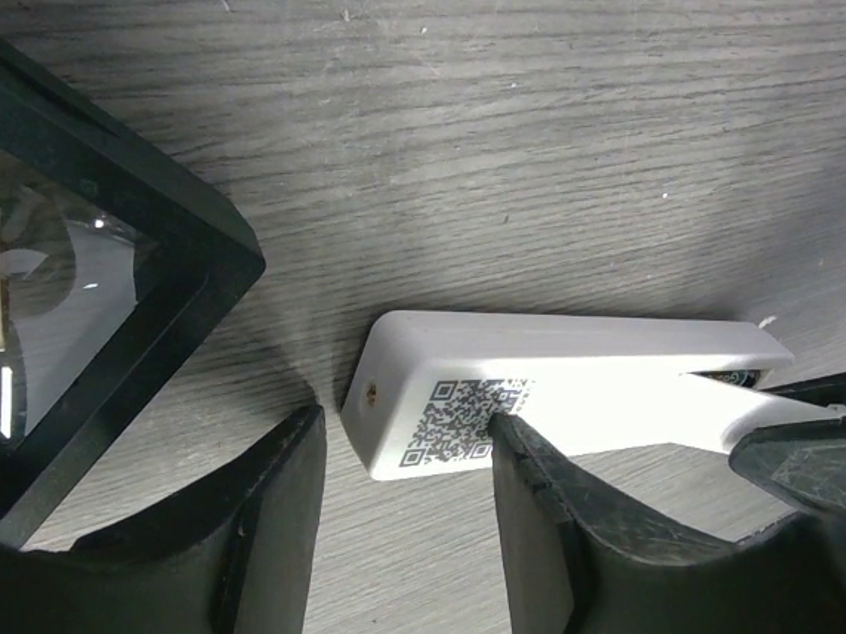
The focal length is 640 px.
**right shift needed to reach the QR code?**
Yes.

